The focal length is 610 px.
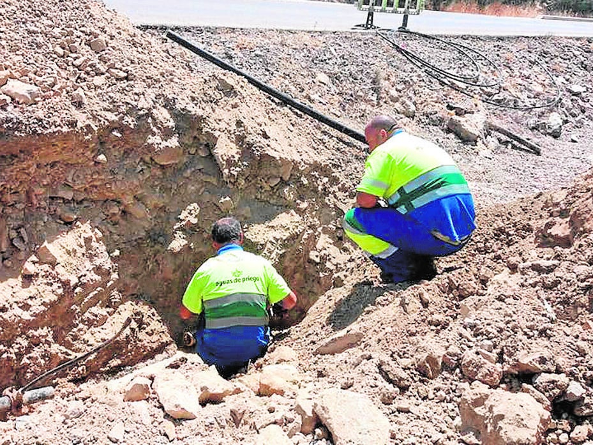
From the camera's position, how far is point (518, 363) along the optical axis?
2.91m

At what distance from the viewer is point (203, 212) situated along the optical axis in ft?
17.4

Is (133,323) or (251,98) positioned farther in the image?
(251,98)

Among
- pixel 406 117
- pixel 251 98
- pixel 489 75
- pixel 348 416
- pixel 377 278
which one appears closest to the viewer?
pixel 348 416

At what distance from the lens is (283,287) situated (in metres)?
4.34

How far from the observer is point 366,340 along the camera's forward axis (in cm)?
370

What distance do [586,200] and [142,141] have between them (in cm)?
348

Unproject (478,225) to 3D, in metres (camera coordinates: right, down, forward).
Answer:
(1.59, 0.02, 5.34)

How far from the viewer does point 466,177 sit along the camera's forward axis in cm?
692

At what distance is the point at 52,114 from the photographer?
450cm

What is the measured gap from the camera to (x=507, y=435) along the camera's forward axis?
249 centimetres

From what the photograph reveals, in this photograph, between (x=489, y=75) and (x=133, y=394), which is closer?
(x=133, y=394)

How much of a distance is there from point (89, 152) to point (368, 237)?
7.43 feet

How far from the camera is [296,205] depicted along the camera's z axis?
223 inches

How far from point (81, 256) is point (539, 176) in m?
5.30

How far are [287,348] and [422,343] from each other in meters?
1.26

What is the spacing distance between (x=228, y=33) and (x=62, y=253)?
4.01m

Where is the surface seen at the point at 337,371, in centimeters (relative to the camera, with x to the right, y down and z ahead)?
(23, 84, 344)

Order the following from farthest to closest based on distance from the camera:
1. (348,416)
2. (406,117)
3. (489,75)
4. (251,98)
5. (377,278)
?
(489,75) → (406,117) → (251,98) → (377,278) → (348,416)

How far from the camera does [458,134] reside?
7747mm

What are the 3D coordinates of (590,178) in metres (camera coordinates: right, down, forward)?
(2.43, -0.36, 5.04)

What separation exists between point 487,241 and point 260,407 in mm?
2764

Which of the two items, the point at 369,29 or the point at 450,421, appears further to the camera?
the point at 369,29
